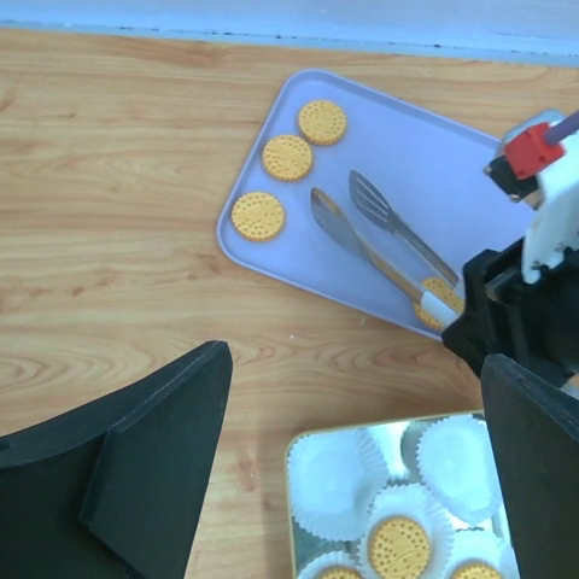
Which half of the photo could be discarded by mistake without losing the part of the lilac tray at pixel (420, 153), left or right? Left.
If the cookie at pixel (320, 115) were moved to the opposite side of the gripper, would it then be to the right of the gripper from the camera's view? Yes.
